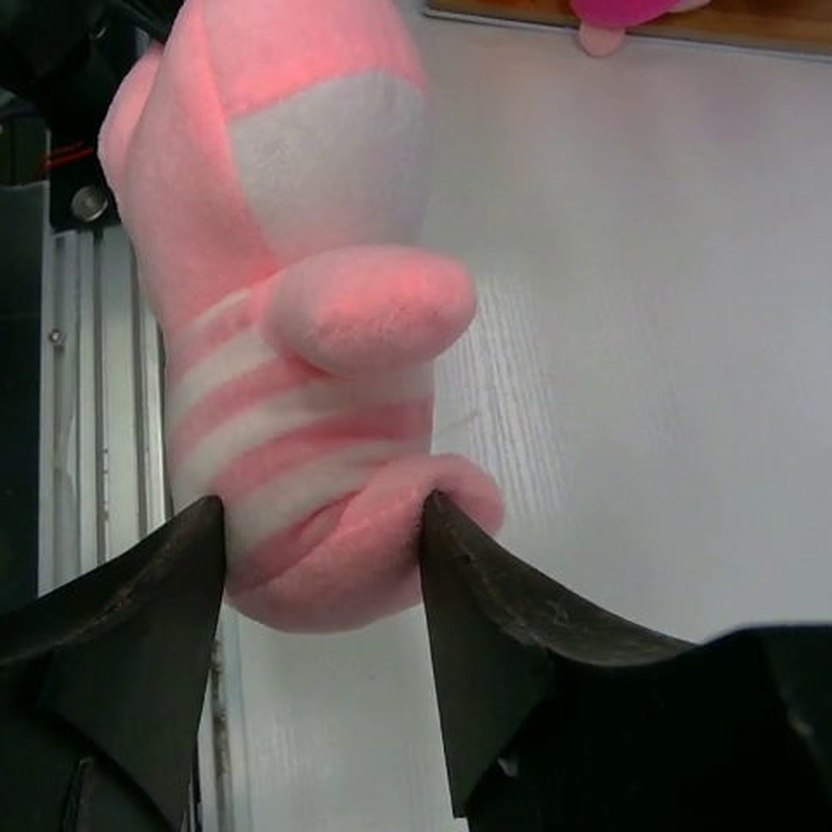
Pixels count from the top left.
Prompt: How far forward until the jaws are level with the pink striped stuffed toy at (x=264, y=139)?
Response: It's 2.0 inches.

Prompt: Relative to the gripper, is the pink striped stuffed toy at (x=264, y=139) on the left? Reply YES or NO.
Response: YES

